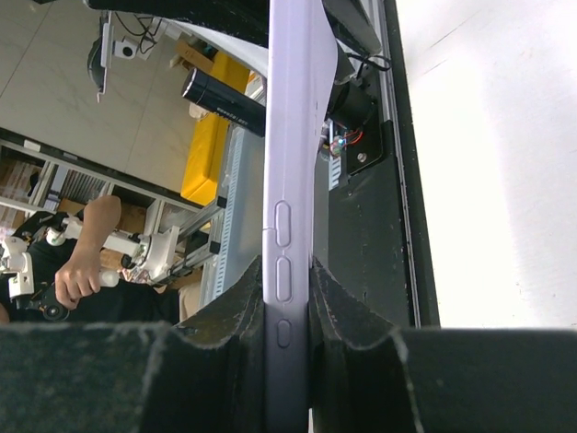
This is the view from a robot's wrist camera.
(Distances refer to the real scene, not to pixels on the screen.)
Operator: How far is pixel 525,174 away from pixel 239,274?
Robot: approx. 0.532 m
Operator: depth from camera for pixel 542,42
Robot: approx. 0.364 m
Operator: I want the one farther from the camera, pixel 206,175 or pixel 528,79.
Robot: pixel 206,175
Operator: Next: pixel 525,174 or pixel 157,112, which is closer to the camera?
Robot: pixel 525,174
